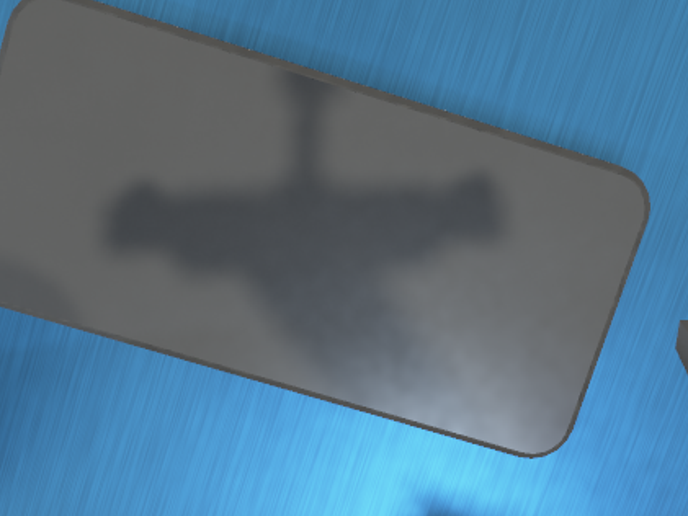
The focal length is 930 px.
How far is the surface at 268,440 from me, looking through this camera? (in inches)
9.3
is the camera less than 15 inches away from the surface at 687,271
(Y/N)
Y
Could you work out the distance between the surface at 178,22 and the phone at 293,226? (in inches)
2.2
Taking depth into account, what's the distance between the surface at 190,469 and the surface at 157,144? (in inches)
3.3
